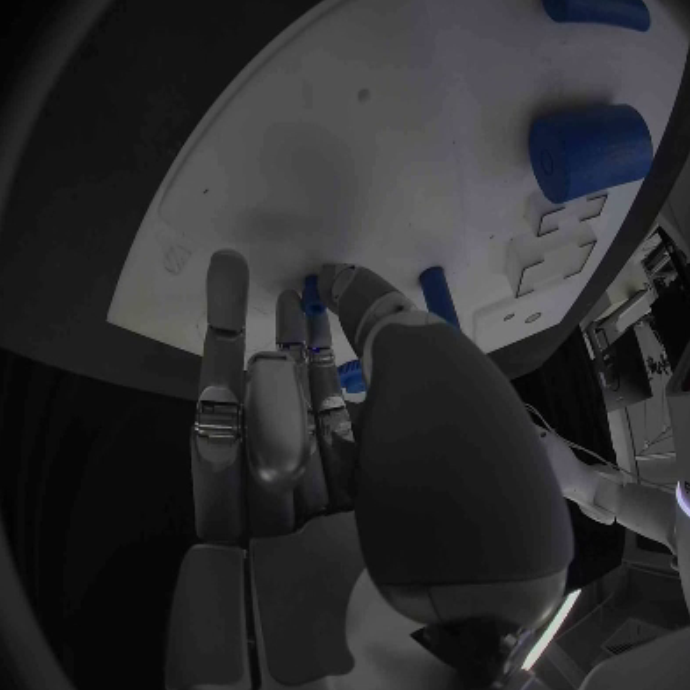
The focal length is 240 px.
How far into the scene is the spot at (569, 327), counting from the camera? around 336 mm
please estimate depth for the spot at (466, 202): around 110 mm
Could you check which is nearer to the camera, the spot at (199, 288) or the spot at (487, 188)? the spot at (487, 188)
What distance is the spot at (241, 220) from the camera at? around 87 mm
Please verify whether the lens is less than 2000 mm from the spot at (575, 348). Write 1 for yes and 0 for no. 1
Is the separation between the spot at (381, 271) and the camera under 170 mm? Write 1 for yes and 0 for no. 1
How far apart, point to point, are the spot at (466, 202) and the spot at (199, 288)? around 158 mm
